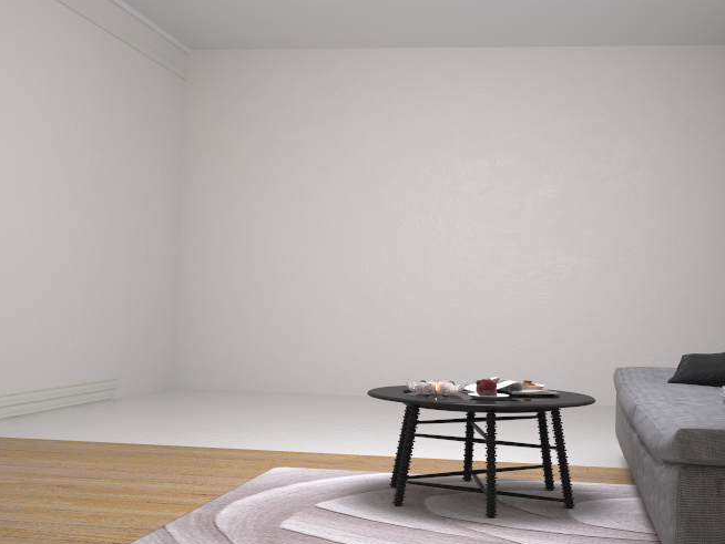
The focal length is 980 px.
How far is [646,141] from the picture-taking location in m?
8.59

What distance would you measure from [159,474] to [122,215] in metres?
4.10

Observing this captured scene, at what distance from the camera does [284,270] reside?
921 cm

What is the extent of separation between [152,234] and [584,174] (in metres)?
3.88

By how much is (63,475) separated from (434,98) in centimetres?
555

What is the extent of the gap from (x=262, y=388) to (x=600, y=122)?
3935mm

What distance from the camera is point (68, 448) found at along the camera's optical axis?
17.4 feet

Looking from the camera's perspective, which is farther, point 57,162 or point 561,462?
point 57,162

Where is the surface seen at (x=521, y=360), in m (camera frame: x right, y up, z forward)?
(1.43, -0.80, 8.73)

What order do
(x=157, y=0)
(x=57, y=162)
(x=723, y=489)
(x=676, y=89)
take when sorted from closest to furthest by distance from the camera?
1. (x=723, y=489)
2. (x=57, y=162)
3. (x=157, y=0)
4. (x=676, y=89)

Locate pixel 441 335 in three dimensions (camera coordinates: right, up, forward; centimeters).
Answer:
(72, -57, 889)

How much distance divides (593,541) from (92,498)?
197 cm

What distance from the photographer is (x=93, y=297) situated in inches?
306

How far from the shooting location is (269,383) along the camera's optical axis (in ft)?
30.2

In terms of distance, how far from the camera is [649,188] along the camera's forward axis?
8570mm

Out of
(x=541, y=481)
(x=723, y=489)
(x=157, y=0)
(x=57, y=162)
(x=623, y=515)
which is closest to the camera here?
(x=723, y=489)

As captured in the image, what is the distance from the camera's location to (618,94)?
866 centimetres

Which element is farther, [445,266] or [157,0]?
[445,266]

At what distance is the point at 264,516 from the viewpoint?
3604mm

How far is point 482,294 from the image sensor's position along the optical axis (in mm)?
8829

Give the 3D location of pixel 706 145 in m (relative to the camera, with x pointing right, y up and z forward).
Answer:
(3.03, 1.11, 8.48)

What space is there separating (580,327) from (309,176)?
2.85 m

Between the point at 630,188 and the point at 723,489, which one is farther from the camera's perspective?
the point at 630,188
